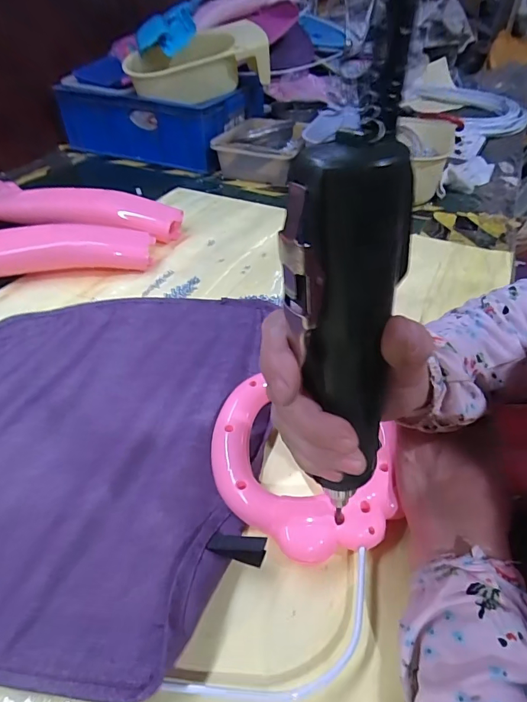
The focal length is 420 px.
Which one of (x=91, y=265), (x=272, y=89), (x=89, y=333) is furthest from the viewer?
(x=272, y=89)

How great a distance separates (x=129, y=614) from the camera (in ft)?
0.889

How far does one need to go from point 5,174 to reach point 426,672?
3.658 feet

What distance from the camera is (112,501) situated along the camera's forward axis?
1.074 ft

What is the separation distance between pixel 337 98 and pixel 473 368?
38.23 inches

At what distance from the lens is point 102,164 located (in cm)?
97.7

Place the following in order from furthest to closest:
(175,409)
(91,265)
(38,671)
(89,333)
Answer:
(91,265), (89,333), (175,409), (38,671)

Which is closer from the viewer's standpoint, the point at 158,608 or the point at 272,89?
the point at 158,608

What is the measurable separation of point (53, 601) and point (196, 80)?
945 mm

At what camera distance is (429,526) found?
0.271m

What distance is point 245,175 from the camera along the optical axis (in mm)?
859

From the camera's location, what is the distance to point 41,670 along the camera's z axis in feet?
0.825

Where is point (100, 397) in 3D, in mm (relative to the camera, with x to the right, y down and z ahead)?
(-159, 46, 413)

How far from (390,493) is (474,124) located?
1080 mm

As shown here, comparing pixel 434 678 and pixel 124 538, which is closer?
pixel 434 678

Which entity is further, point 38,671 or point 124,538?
point 124,538

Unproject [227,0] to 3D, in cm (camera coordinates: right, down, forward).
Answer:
(-8.8, -85.8, 103.8)

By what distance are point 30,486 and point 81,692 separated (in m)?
0.159

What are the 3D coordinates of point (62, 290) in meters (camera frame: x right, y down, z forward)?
(-0.274, -0.082, 0.576)

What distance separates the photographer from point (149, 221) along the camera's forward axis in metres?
0.660

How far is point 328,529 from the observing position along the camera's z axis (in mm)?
299

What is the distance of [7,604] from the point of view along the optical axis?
27.8cm

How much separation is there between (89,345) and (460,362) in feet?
1.255
